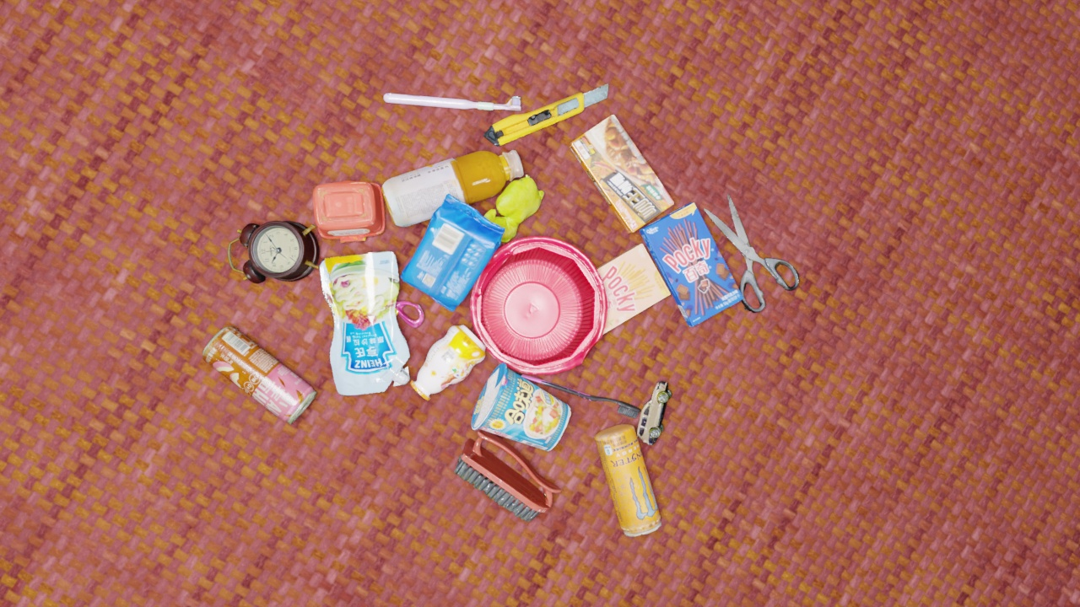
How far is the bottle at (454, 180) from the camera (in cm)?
104.5
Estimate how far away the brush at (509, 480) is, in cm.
105.7
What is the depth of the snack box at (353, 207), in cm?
102.7
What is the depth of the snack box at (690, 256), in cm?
109.9
